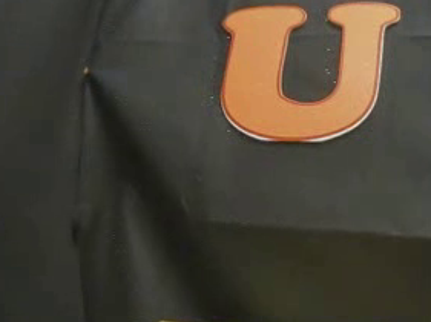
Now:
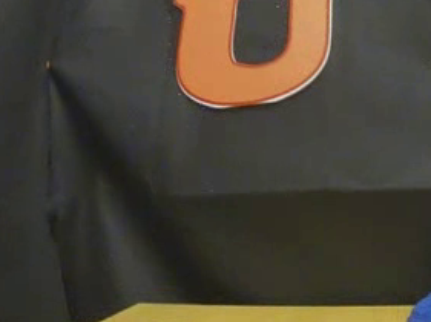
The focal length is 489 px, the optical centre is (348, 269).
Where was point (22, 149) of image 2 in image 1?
[52, 155]
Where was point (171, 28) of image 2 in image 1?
[218, 51]
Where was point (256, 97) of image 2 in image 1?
[301, 134]
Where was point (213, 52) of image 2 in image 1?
[261, 84]
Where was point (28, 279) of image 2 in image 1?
[45, 287]
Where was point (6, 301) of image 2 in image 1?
[22, 307]
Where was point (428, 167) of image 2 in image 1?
out of view
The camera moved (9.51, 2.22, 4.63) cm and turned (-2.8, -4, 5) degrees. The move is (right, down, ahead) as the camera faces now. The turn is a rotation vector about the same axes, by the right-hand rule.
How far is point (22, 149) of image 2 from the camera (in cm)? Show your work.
Match in image 1: (52, 155)
Lens distortion: too large to triangulate
Depth ≈ 73.2 cm
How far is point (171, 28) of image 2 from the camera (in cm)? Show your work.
Match in image 1: (218, 51)
Lens distortion: too large to triangulate
Depth ≈ 74.9 cm
